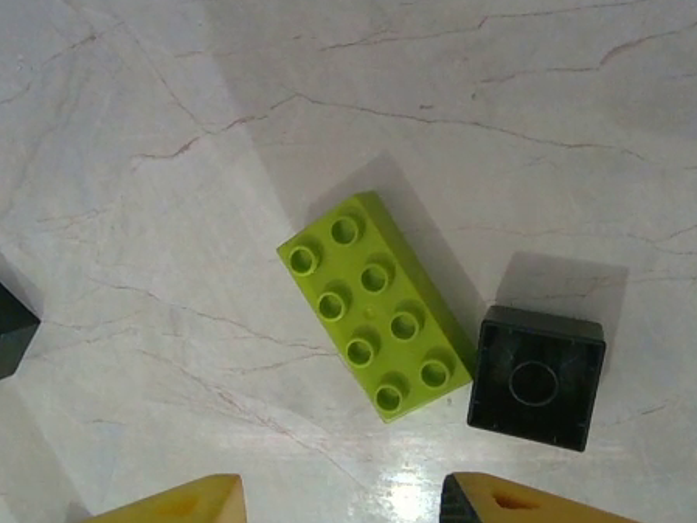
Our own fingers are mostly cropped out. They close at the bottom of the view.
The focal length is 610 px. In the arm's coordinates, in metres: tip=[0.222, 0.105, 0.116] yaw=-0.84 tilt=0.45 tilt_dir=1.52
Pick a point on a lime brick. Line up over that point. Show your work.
Lime brick: at (373, 303)
Spot straight below the gripper: (442, 355)
Offset right in the image ≈ -0.020 m
Offset up in the image ≈ 0.014 m
Image right, in the arm's axes = (cos(yaw), sin(yaw)) = (cos(-0.84), sin(-0.84)) = (0.667, -0.745)
Image up, in the arm's axes = (-sin(yaw), cos(yaw)) = (0.745, 0.667)
Move = offset right * image right + offset up * image up = -0.020 * (0.667, -0.745) + 0.014 * (0.745, 0.667) = (-0.003, 0.024) m
New position = tip + move = (0.222, 0.105) + (-0.003, 0.024) = (0.219, 0.129) m
Length of the move = sqrt((-0.003)^2 + 0.024^2) = 0.024 m
Already lined up (within 0.02 m)? 0.024 >= 0.02, so no
